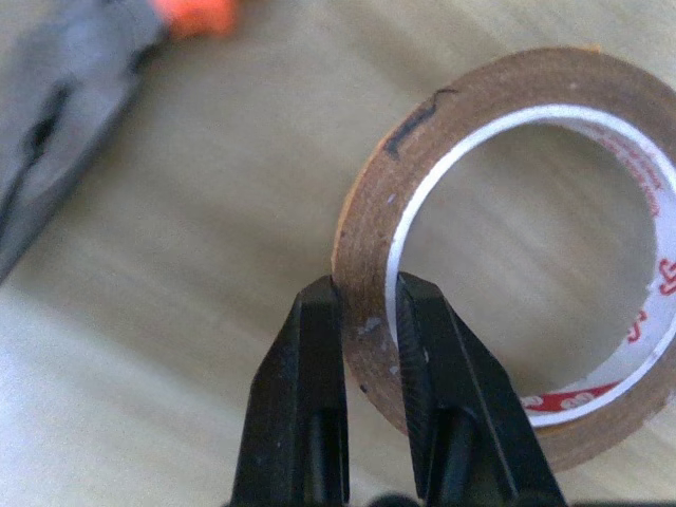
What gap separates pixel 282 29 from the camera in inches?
3.96

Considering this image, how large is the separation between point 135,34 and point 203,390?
0.087 m

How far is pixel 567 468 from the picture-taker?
10.8 cm

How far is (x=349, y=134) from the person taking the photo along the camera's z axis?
11.0cm

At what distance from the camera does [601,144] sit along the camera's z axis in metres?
0.113

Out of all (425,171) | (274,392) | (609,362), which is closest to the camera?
(274,392)

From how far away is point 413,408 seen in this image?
77mm

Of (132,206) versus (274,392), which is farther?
(132,206)

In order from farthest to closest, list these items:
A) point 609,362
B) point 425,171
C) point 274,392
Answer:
point 609,362 > point 425,171 > point 274,392

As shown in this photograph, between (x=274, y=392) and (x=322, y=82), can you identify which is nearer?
(x=274, y=392)

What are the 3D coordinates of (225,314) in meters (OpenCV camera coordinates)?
(-0.028, 0.016, 0.110)

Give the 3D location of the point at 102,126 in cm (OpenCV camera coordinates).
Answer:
(-4.9, -2.7, 8.8)

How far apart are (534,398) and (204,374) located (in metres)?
0.094

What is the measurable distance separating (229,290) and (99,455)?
2.16 inches

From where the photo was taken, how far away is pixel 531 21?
0.115 metres

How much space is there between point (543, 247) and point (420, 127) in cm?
5.8

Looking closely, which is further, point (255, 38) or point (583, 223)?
point (583, 223)

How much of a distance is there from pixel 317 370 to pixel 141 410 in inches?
2.62

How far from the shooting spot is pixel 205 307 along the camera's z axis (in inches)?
4.26

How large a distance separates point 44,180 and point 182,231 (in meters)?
0.030

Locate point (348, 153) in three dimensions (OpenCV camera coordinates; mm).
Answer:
(4, -26, 110)

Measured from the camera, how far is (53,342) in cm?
10.1

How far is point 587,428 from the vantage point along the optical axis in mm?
109
